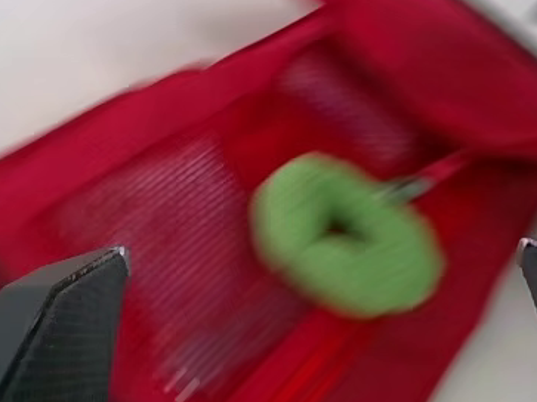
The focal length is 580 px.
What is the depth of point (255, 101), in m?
0.26
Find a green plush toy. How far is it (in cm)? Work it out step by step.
Pixel: (351, 246)
Edge pixels: (267, 180), (424, 301)
Span in the image = sqrt((424 - 267)^2 + (301 - 180)^2) = 198 px
Physical span: about 7.3 cm
Depth = focal length * physical span / span in the image = 580 * 7.3 / 198 = 21.4 cm
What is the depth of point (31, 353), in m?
0.06
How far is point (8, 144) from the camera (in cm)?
21.5
